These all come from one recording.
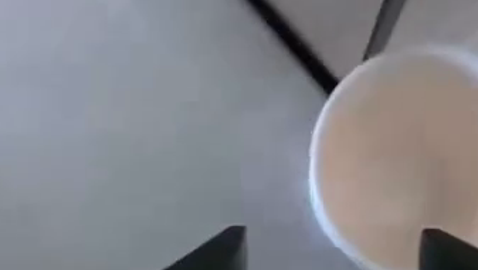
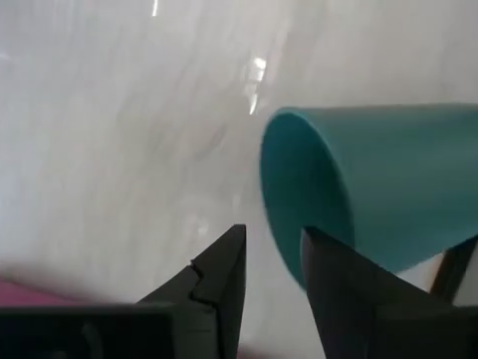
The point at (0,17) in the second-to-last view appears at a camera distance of 292 mm.
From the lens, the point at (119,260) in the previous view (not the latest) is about 260 mm away.
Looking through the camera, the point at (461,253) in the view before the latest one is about 83 mm away.
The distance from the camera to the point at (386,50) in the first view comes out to 261 mm.
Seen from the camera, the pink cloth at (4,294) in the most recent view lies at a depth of 199 mm.
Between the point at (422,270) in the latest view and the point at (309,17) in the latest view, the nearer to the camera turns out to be the point at (309,17) in the latest view.
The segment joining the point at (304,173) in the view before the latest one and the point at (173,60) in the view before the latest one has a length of 100 mm.
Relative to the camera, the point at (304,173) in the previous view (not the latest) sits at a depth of 255 mm.
